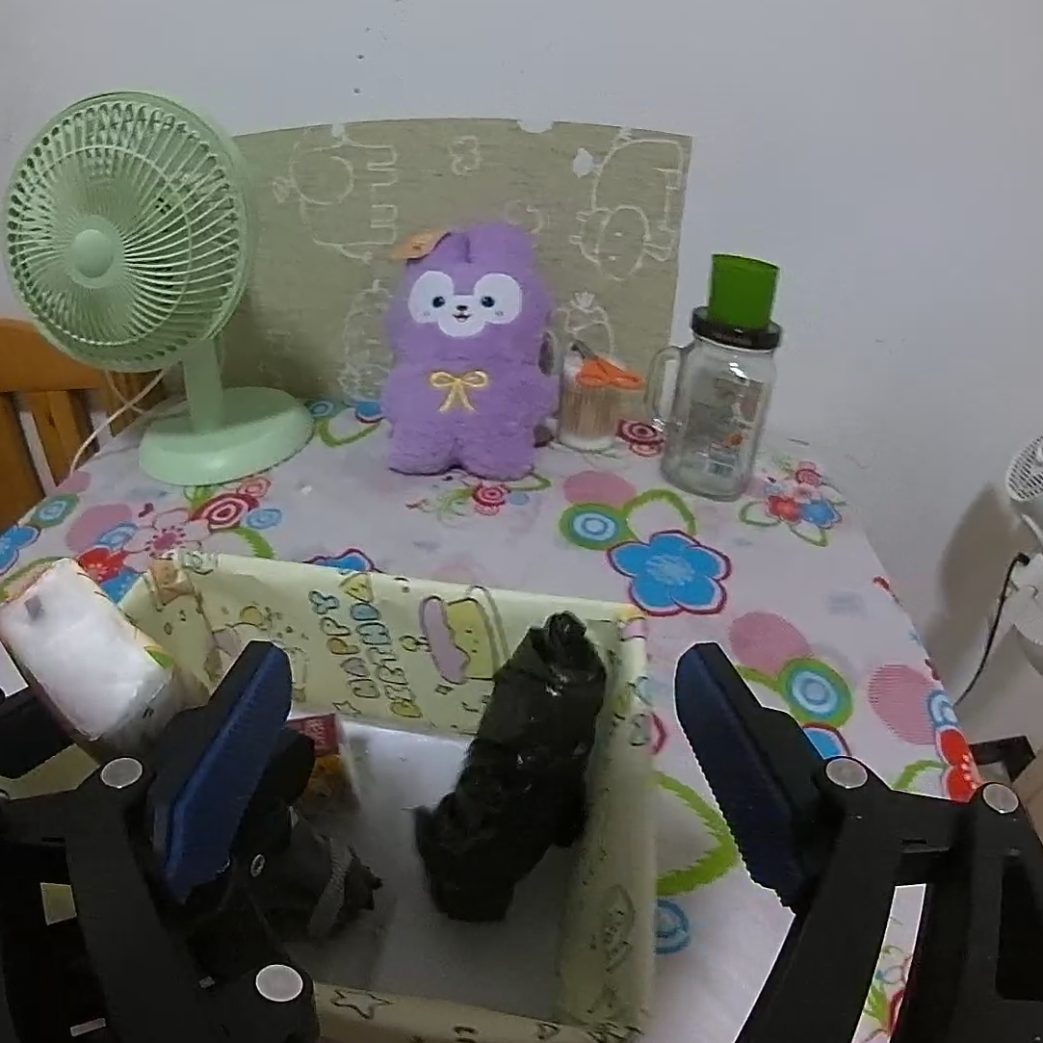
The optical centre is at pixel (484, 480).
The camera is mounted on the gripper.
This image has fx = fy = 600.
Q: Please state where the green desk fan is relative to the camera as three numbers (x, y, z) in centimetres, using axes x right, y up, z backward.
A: (-23.2, 16.8, -31.8)
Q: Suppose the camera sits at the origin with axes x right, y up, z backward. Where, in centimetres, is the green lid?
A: (18.5, 13.7, -38.0)
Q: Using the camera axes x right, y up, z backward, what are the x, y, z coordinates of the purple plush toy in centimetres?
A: (-1.0, 7.6, -44.6)
